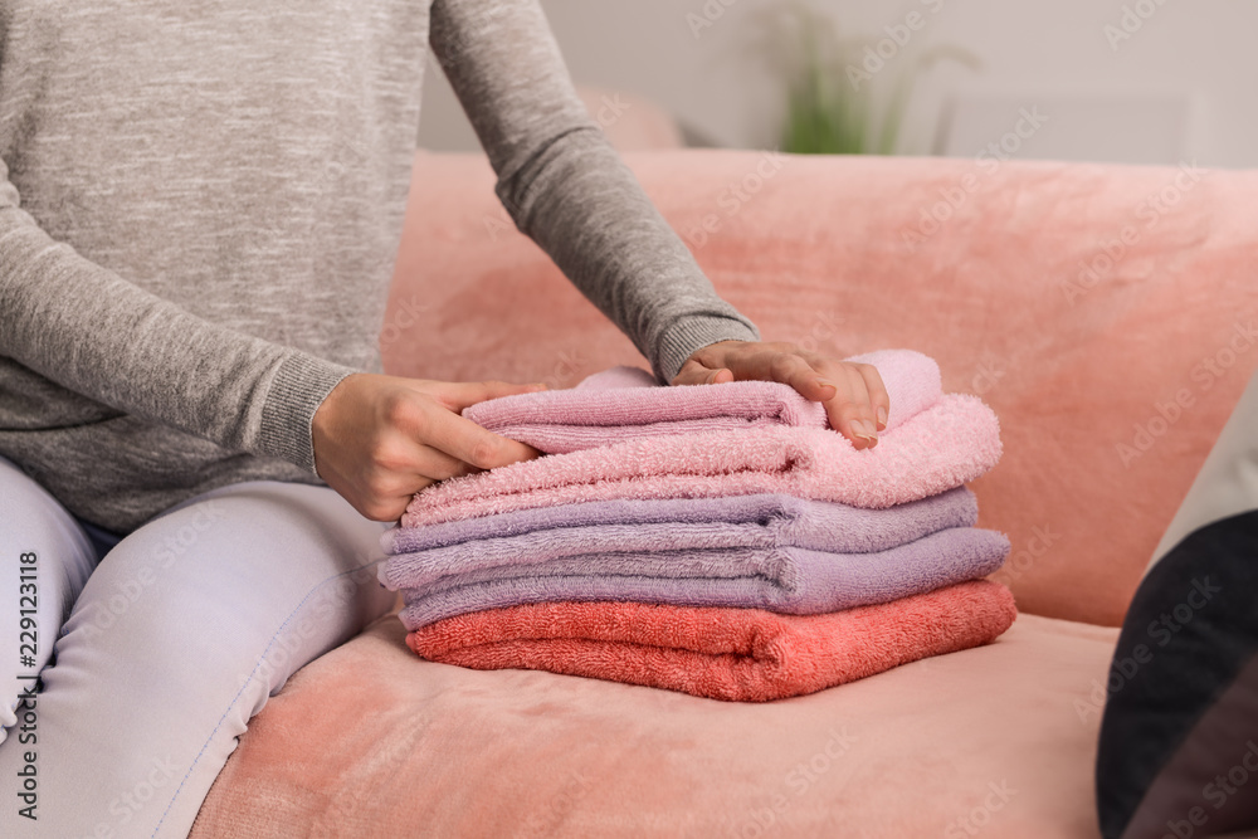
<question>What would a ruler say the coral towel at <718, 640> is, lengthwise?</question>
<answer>about 369 mm</answer>
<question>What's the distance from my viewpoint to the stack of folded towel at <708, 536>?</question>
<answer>about 847 mm</answer>
